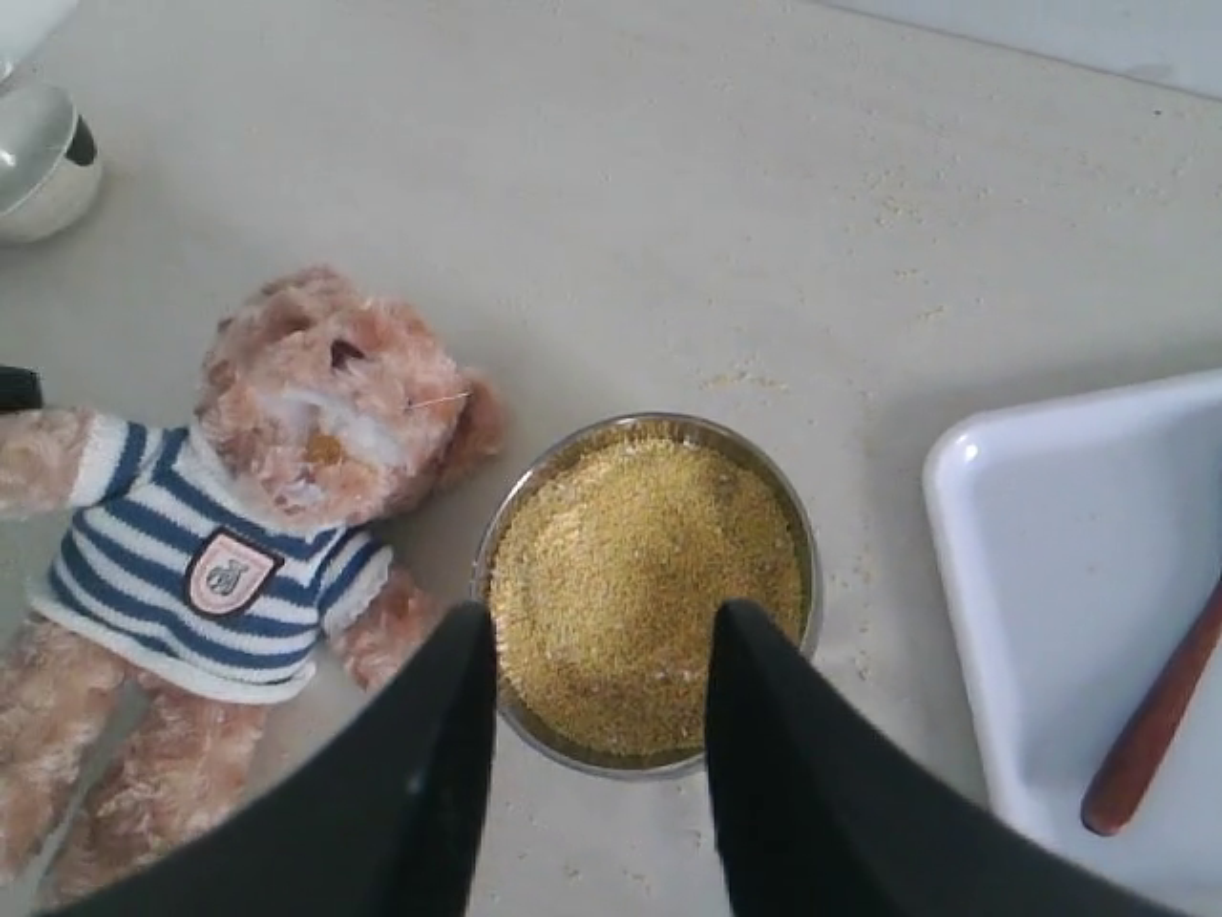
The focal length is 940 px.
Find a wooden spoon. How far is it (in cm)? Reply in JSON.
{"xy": [1114, 797], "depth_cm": 32.5}
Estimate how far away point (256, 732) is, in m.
0.434
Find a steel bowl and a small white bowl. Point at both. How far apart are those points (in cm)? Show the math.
Steel bowl: pixel (680, 428), depth ≈ 38.5 cm
Small white bowl: pixel (48, 151), depth ≈ 69.7 cm
Gap in the image plane ≈ 48.3 cm
Depth gap = 69.7 − 38.5 = 31.2 cm
Distance = √(gap in the image plane² + depth gap²) = √(48.3² + 31.2²) = 57.5 cm
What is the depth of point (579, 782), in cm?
39.7
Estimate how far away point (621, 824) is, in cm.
38.4
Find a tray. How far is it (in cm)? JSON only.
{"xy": [1075, 507], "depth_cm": 37.7}
